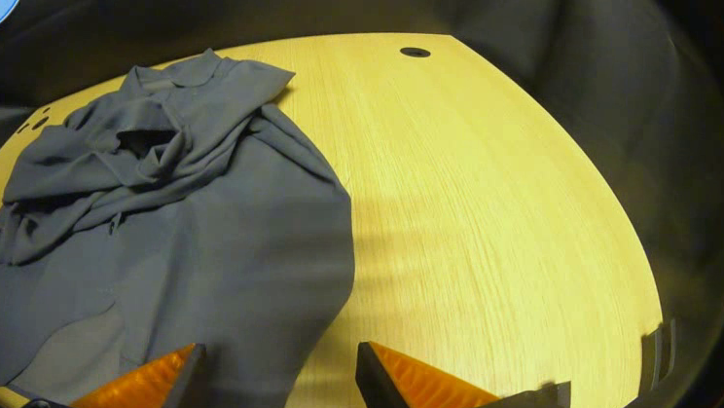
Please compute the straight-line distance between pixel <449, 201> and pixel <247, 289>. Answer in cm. Roughly 19.3 cm
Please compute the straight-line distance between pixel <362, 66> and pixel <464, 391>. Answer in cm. Roughly 51.4 cm
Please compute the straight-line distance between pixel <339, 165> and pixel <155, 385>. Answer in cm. Roughly 26.8 cm
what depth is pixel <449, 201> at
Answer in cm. Roughly 28.1 cm
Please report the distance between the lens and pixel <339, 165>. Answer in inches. Roughly 12.3 in
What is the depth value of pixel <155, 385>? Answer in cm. Roughly 7.9 cm
